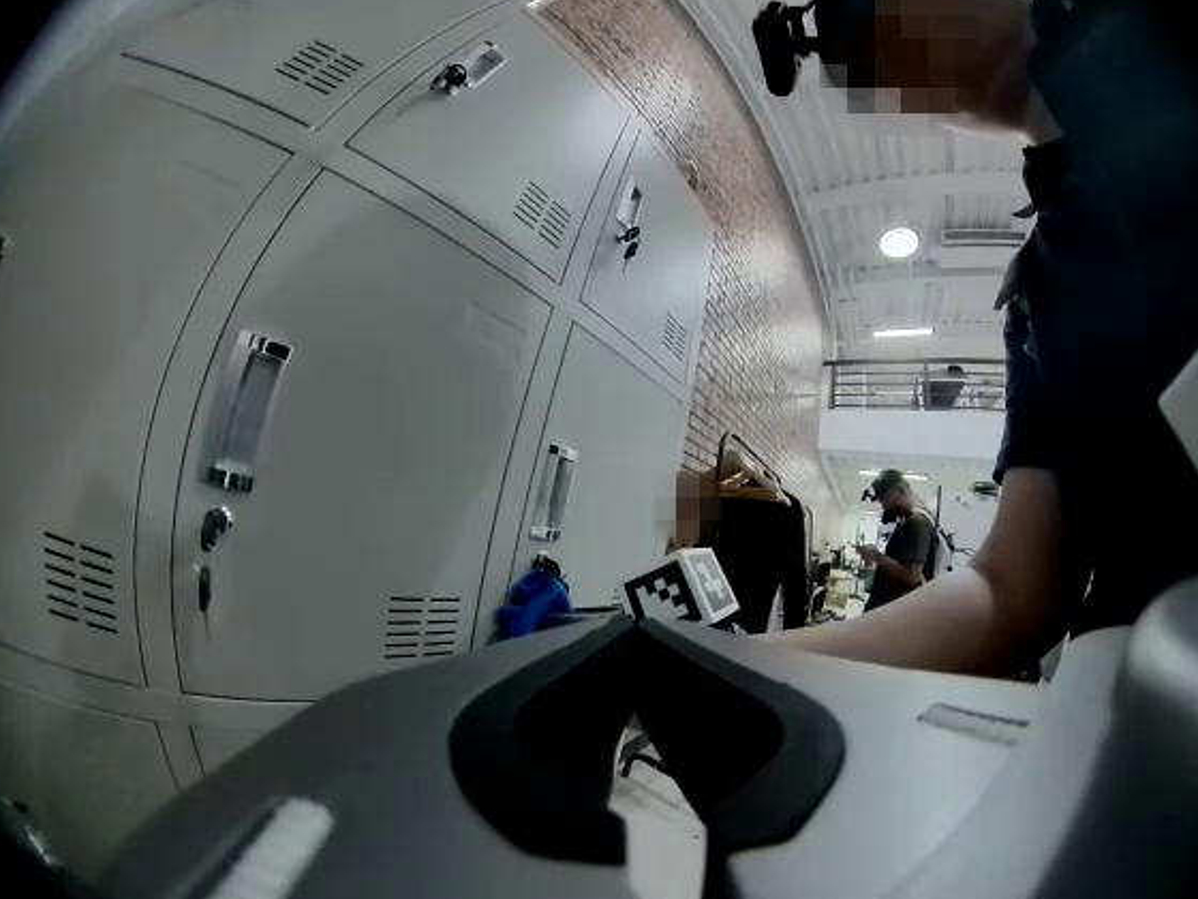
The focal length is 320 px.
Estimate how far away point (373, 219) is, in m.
0.181
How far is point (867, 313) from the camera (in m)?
4.328
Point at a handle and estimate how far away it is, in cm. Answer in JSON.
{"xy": [559, 469], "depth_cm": 35.8}
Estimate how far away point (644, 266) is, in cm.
46.0
